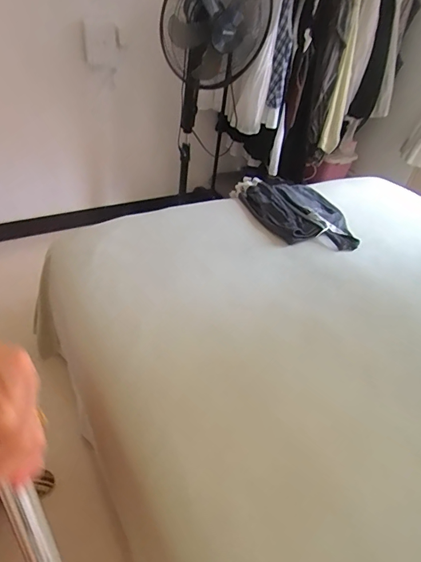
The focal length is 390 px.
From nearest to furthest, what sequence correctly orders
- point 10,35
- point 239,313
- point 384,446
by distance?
point 384,446
point 239,313
point 10,35

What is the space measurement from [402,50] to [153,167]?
1236mm

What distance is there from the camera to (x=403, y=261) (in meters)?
1.371

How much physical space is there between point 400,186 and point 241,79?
33.12 inches

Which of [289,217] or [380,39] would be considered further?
[380,39]

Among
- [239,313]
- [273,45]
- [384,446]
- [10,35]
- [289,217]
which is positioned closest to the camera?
[384,446]

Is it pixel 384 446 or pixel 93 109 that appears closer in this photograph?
pixel 384 446

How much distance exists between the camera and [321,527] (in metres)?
0.629

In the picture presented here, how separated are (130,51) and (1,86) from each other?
641mm

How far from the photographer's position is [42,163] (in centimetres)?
188.1

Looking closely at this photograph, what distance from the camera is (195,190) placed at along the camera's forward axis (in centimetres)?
203.8

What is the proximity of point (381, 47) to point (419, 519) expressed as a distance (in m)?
1.669

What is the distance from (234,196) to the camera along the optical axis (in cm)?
146.9

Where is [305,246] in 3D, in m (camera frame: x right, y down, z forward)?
(0.293, -0.105, 1.216)

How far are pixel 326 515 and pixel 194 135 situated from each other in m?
1.590

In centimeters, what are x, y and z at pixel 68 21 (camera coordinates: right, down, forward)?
(-59.0, -108.1, 163.6)

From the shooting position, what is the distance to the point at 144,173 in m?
1.860

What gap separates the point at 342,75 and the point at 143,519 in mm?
1733

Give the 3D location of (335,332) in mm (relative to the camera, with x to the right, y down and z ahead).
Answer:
(312, 129, 979)

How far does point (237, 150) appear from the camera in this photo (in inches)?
78.80

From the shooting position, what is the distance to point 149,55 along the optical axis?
1.566m

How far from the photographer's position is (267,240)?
1.269 m

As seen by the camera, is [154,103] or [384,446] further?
[154,103]
